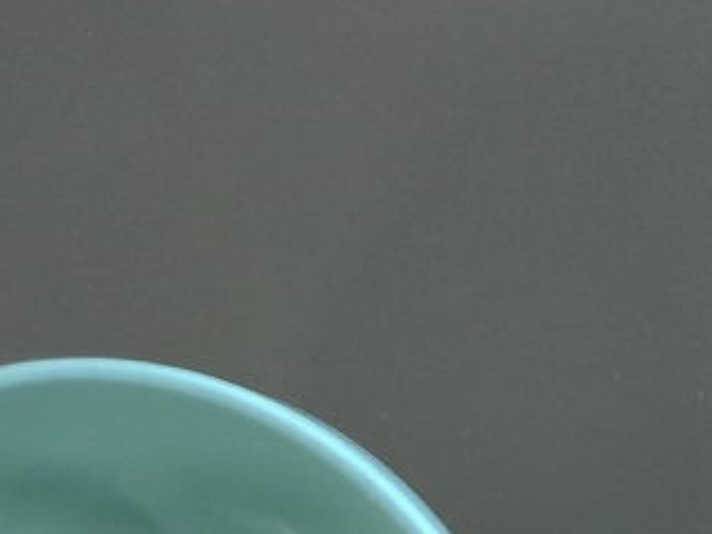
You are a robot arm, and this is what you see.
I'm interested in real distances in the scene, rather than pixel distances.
how far is it pixel 467,1 to pixel 573,289
=> 7.1 cm
how far between pixel 417,28 and pixel 239,75
=> 4.5 cm
Quick check: how far is pixel 456,496 from pixel 557,296?
=> 5.1 cm
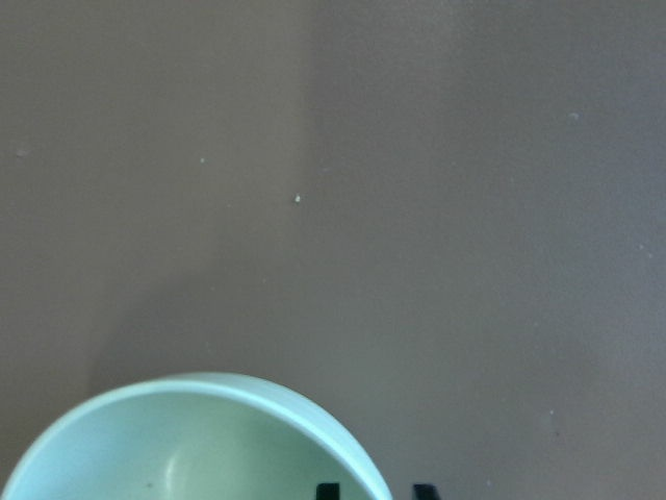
how far is it pixel 502,295 to pixel 211,239
=> 11.1 cm
how far between pixel 459,165 and pixel 596,229
=> 5.3 cm
Quick check: how far is pixel 193,473 from pixel 323,105?
=> 15.3 cm
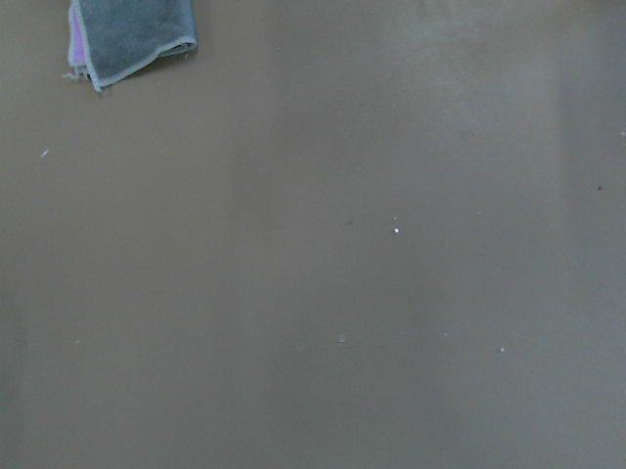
how far is it pixel 11,127 to pixel 195,347
=> 27.9 cm
how far between pixel 80,261 and pixel 12,450
=> 17.8 cm
Quick check: how far is pixel 519,102 from pixel 414,146?
=> 8.3 cm
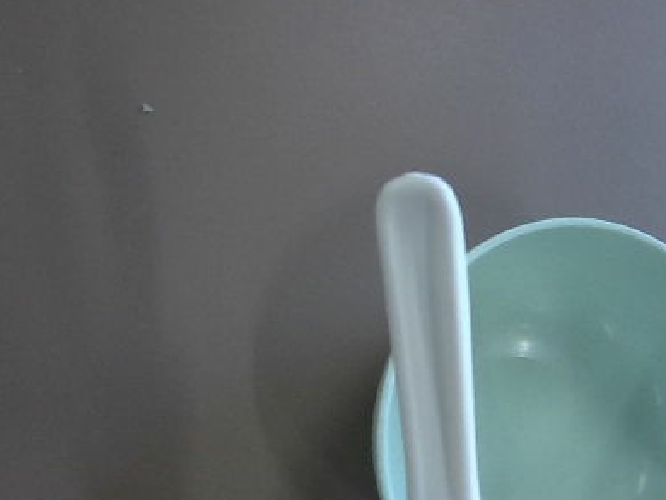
how far is it pixel 415,84 to pixel 342,410
=> 12.2 cm
how far between pixel 320,33 and pixel 243,4
=> 2.9 cm
Quick check: how far is pixel 567,0 from pixel 508,459?
=> 18.3 cm
